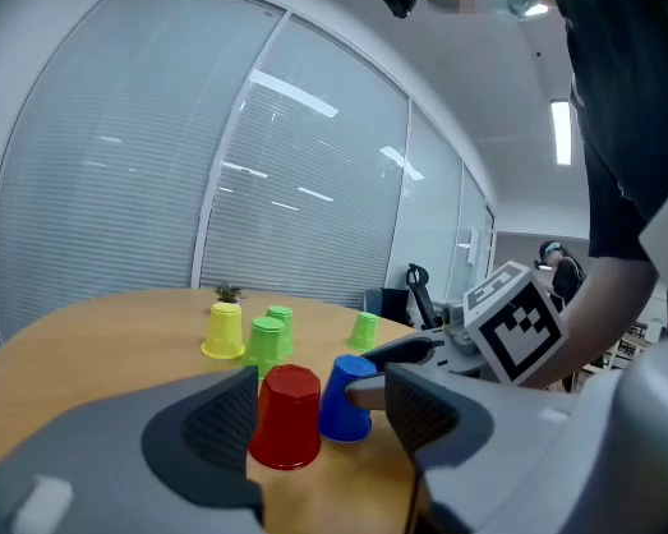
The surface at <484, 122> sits 2162 mm from the camera.
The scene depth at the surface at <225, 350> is 263 mm.
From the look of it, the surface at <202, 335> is 310 mm from the camera.
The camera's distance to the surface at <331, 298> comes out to 1058 mm.
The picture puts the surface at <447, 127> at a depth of 1689 mm.
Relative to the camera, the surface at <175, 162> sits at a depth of 562 mm.
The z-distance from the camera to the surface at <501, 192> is 3056 mm.
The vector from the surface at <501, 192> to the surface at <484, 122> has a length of 1546 mm.
